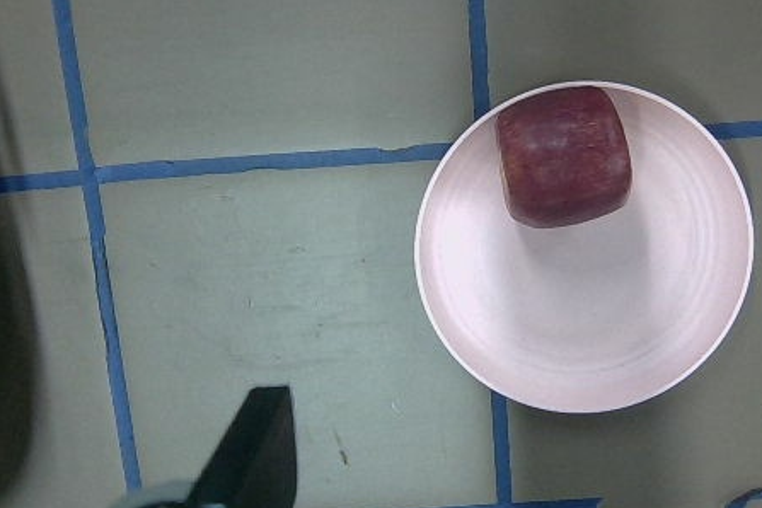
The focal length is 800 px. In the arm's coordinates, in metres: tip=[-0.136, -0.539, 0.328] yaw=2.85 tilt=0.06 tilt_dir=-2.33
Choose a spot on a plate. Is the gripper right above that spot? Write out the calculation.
Plate: pixel (583, 317)
Spot straight below the gripper: (491, 195)
Offset right in the picture ≈ 0.057 m
Offset up in the picture ≈ -0.078 m
Picture right, in the arm's axes = (cos(yaw), sin(yaw)) = (cos(2.85), sin(2.85)) = (-0.958, 0.287)
Picture up, in the arm's axes = (-sin(yaw), cos(yaw)) = (-0.287, -0.958)
Move = offset right * picture right + offset up * picture up = 0.057 * (-0.958, 0.287) + (-0.078) * (-0.287, -0.958) = (-0.032, 0.091) m
Goal = tip + move = (-0.136, -0.539) + (-0.032, 0.091) = (-0.168, -0.448) m
Length of the move = sqrt((-0.032)^2 + 0.091^2) = 0.096 m
Lined up (within 0.02 m)? 0.096 >= 0.02, so no
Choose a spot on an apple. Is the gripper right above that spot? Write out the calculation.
Apple: pixel (565, 154)
Spot straight below the gripper: (491, 195)
Offset right in the picture ≈ 0.036 m
Offset up in the picture ≈ 0.031 m
Picture right, in the arm's axes = (cos(yaw), sin(yaw)) = (cos(2.85), sin(2.85)) = (-0.958, 0.287)
Picture up, in the arm's axes = (-sin(yaw), cos(yaw)) = (-0.287, -0.958)
Move = offset right * picture right + offset up * picture up = 0.036 * (-0.958, 0.287) + 0.031 * (-0.287, -0.958) = (-0.043, -0.019) m
Goal = tip + move = (-0.136, -0.539) + (-0.043, -0.019) = (-0.179, -0.558) m
Length of the move = sqrt((-0.043)^2 + (-0.019)^2) = 0.047 m
Lined up (within 0.02 m)? 0.047 >= 0.02, so no
